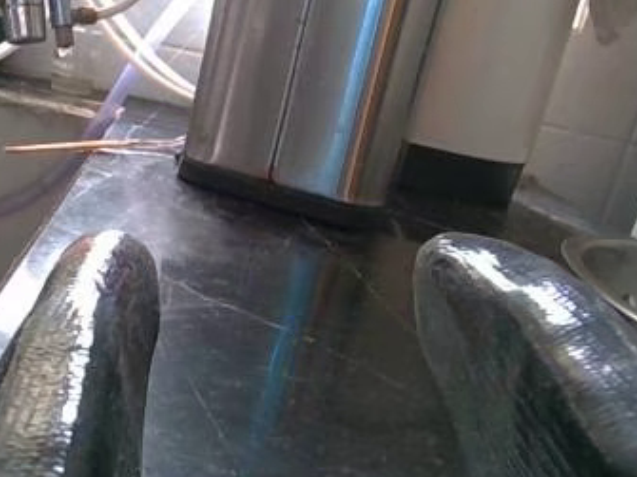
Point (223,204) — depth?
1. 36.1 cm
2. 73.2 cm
1. 36.1 cm
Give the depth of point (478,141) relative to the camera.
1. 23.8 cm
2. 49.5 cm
2. 49.5 cm
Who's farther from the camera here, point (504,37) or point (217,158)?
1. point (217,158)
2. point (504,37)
2. point (504,37)
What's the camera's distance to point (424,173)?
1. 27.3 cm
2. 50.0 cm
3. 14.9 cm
2. 50.0 cm
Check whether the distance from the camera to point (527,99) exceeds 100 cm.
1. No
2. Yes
1. No
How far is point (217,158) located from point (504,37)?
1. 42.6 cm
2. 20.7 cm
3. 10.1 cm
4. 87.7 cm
2. 20.7 cm
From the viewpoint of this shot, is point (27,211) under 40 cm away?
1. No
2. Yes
1. No
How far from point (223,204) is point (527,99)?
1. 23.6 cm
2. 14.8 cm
1. 23.6 cm
